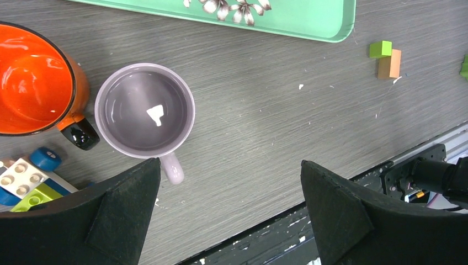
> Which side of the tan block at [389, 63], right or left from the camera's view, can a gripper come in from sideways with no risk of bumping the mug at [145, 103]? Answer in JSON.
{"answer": "right"}
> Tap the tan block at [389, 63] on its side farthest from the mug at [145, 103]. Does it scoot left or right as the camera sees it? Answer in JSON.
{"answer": "left"}
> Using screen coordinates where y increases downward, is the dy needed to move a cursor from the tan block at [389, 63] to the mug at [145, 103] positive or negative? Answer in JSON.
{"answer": "positive"}
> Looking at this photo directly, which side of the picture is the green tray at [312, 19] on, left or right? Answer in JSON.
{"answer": "right"}
